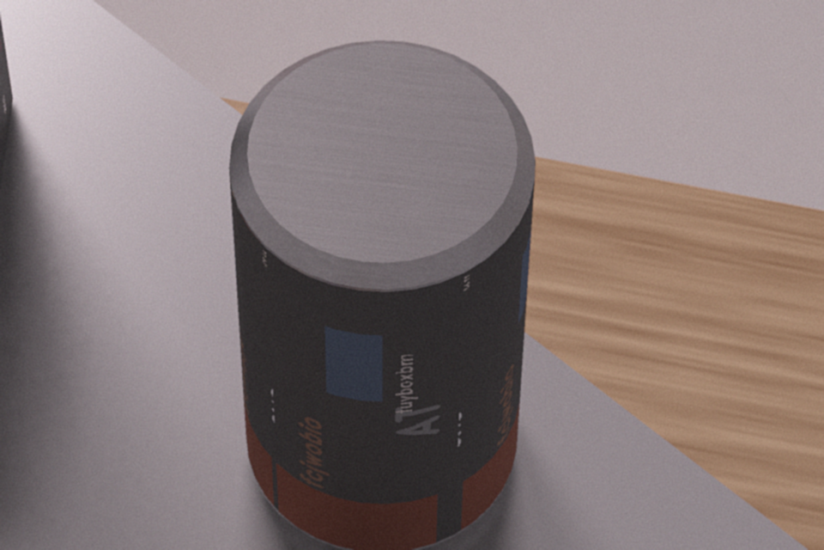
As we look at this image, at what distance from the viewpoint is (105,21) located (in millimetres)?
893

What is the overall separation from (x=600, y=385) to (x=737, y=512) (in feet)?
1.159

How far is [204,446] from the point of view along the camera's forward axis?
2.692 feet

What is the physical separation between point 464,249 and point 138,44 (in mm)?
208

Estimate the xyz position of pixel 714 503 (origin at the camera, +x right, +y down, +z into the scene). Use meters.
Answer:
(0.073, 0.055, 0.813)

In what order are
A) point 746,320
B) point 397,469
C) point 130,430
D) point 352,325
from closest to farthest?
point 352,325 < point 397,469 < point 130,430 < point 746,320

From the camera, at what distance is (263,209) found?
2.335ft

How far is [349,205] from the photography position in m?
0.712

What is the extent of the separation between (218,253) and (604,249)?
0.363m

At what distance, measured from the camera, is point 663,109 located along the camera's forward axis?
2.316 meters

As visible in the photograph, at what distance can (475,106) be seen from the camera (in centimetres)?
72.7

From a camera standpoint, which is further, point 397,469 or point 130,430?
point 130,430

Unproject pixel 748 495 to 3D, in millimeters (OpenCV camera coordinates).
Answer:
(114, 75, 1140)

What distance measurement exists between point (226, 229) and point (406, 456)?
0.117 m

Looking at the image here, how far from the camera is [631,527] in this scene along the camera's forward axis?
80.9 centimetres

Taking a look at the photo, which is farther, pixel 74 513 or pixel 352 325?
pixel 74 513

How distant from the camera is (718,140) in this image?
2.302 meters

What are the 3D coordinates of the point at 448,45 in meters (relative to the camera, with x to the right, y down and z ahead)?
(0.025, -0.160, 2.346)

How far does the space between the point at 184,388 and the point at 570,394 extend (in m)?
0.095

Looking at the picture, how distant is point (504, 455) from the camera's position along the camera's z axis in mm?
795

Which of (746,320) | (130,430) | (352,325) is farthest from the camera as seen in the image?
(746,320)

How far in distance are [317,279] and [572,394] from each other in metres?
0.139

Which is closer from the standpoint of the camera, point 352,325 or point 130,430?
point 352,325
